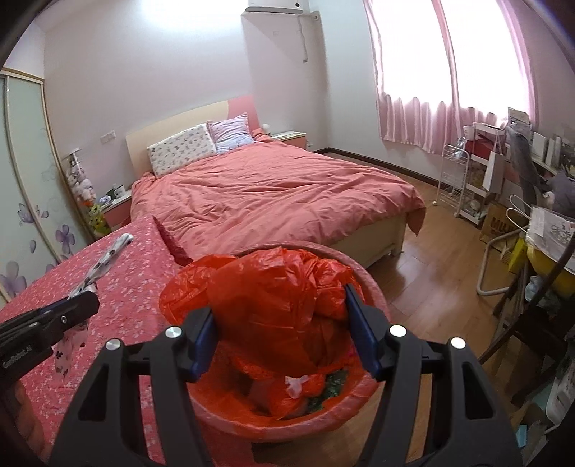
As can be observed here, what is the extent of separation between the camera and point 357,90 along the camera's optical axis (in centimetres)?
218.1

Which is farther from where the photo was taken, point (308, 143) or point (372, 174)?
point (308, 143)

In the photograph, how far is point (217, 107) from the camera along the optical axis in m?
2.039

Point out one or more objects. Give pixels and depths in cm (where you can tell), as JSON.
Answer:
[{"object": "salmon quilt", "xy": [273, 194], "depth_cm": 108.1}, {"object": "red basket", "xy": [373, 287], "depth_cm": 24.4}, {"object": "crumpled orange plastic bag", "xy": [273, 297], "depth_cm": 8.7}, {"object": "wire rack", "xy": [463, 179]}, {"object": "wooden floor", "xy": [442, 259], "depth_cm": 113.3}]

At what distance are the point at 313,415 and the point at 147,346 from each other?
16.1cm

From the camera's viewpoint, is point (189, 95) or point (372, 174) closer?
point (372, 174)

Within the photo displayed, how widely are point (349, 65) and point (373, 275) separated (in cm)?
250.4

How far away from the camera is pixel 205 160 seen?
6.309 ft

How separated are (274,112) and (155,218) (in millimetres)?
2469

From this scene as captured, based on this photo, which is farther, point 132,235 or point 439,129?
point 439,129

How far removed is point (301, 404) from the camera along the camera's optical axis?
0.947ft

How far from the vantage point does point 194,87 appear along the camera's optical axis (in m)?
1.859

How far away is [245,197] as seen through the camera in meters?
1.107

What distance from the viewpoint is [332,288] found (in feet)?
0.316

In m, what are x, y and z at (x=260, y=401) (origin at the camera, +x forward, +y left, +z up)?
(0.309, 0.047, -0.294)

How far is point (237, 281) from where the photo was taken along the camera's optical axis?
0.093 metres

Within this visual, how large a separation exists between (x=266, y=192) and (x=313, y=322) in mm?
1061

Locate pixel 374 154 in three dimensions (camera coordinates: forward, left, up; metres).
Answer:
(2.465, -1.098, 1.007)
